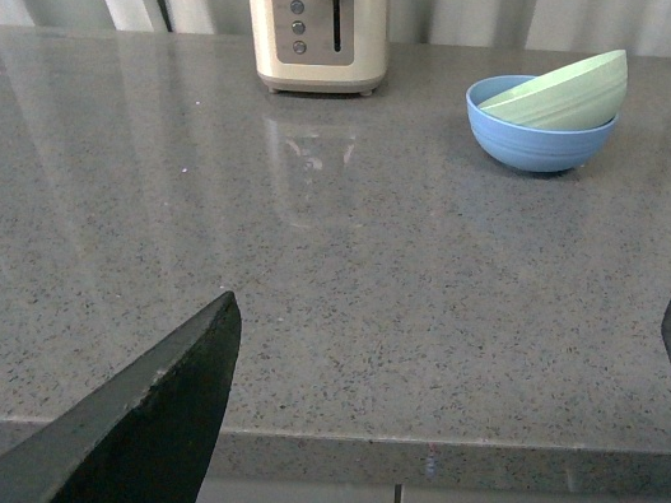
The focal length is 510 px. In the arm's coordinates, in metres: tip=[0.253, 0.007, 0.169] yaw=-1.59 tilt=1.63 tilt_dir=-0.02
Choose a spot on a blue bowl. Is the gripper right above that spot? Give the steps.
Blue bowl: pixel (529, 149)
Where the gripper would land: below the image
Error right in the image ≈ 0.101 m
Error up in the image ≈ 0.311 m
Image right, in the arm's axes = (cos(yaw), sin(yaw)) = (cos(-1.59), sin(-1.59)) = (-0.019, -1.000)
Image up, in the arm's axes = (-sin(yaw), cos(yaw)) = (1.000, -0.019)
Move = error right * image right + error up * image up = 0.101 * (-0.019, -1.000) + 0.311 * (1.000, -0.019) = (0.309, -0.107) m
Target = tip + move = (0.253, 0.007) + (0.309, -0.107) = (0.562, -0.100) m
Distance to move = sqrt(0.309^2 + (-0.107)^2) = 0.327 m
Lined up (within 0.02 m)? 0.327 >= 0.02, so no
